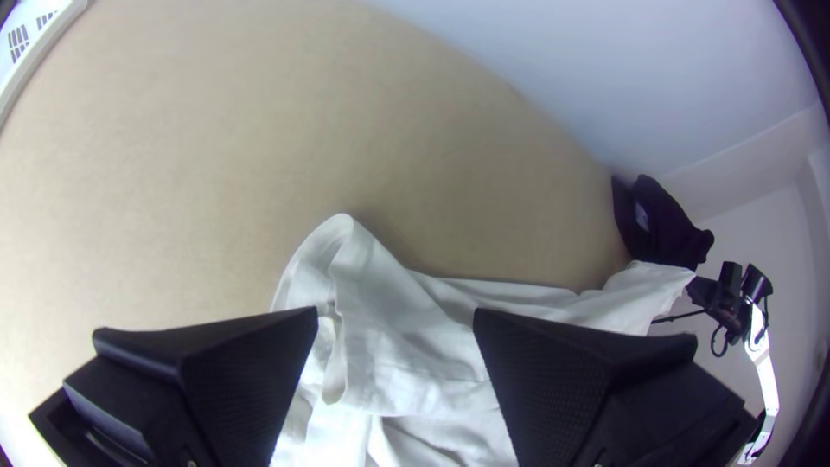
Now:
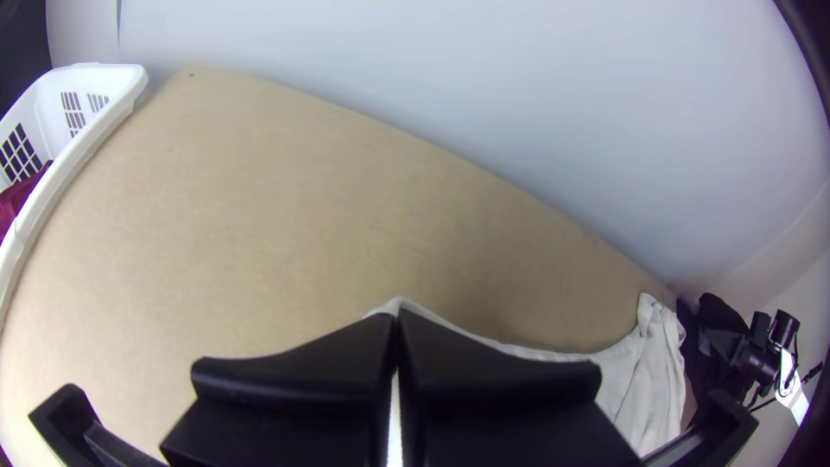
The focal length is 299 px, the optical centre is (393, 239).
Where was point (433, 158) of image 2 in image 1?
[362, 10]
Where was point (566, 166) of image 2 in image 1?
[493, 35]
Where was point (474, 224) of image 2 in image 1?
[400, 57]
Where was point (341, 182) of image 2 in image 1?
[280, 22]
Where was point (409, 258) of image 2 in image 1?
[341, 72]
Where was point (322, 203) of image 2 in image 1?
[263, 35]
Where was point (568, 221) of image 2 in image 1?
[493, 75]
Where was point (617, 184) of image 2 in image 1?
[545, 57]
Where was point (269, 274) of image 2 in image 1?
[217, 85]
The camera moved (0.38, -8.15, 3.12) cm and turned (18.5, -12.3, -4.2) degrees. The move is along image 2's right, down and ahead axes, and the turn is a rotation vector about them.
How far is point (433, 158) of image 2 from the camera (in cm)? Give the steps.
Match in image 1: (362, 10)
Lens distortion: too large to triangulate
Estimated depth ≈ 32.0 cm
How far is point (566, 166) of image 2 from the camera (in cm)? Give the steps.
Match in image 1: (493, 35)
Lens distortion: too large to triangulate
Estimated depth ≈ 44.1 cm
